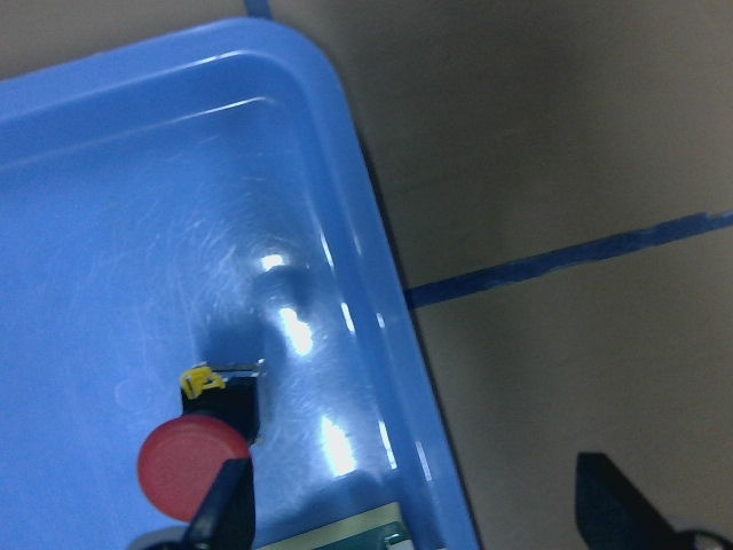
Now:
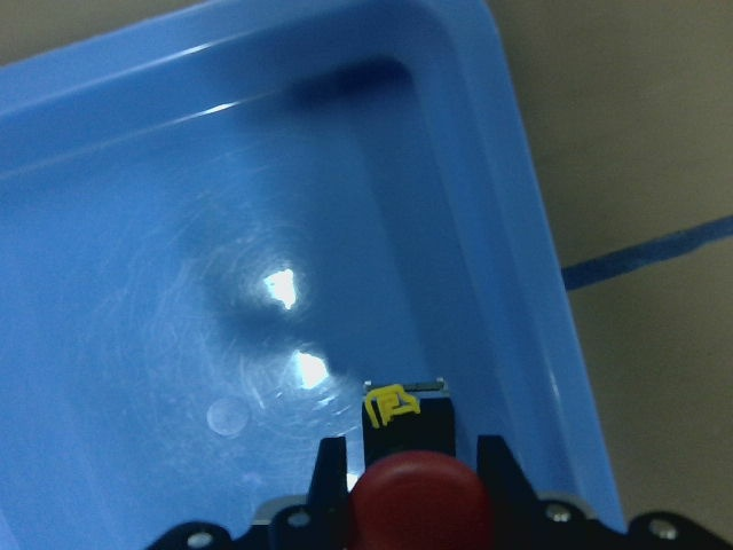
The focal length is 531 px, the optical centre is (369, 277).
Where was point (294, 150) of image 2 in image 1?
[190, 173]
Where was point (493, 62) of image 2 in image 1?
[345, 111]
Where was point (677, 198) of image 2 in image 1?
[529, 228]
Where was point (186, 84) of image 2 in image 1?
[91, 116]
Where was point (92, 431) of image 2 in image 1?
[16, 401]
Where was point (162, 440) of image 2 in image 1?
[75, 412]
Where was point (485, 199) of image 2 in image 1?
[343, 225]
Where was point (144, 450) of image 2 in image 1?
[60, 420]
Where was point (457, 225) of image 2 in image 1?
[330, 243]
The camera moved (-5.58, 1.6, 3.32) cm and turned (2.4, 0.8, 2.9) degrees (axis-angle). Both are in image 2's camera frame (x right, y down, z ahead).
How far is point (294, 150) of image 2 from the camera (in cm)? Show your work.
In image 1: (190, 173)
Lens distortion: small
With the camera's turn undone = (190, 173) rotated by (-2.4, -0.8, -2.9) degrees = (179, 205)
Disparity in x = 179 - 294 = -115 px
Pixels from centre = 179 - 369 = -190 px
Depth = (focal length * move right - pixels from centre * move ahead) / disparity = (531 * (-5.58) - (-190) * 3.32) / (-115) = (-2962.98 - (-630.8)) / (-115) = -2332.18 / (-115) = 20.3 cm
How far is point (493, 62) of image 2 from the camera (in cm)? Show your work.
In image 1: (345, 111)
Lens distortion: small
With the camera's turn undone = (345, 111) rotated by (-2.4, -0.8, -2.9) degrees = (330, 137)
Disparity in x = 330 - 493 = -163 px
Pixels from centre = 330 - 369 = -39 px
Depth = (focal length * move right - pixels from centre * move ahead) / disparity = (531 * (-5.58) - (-39) * 3.32) / (-163) = (-2962.98 - (-129.48)) / (-163) = -2833.5 / (-163) = 17.4 cm
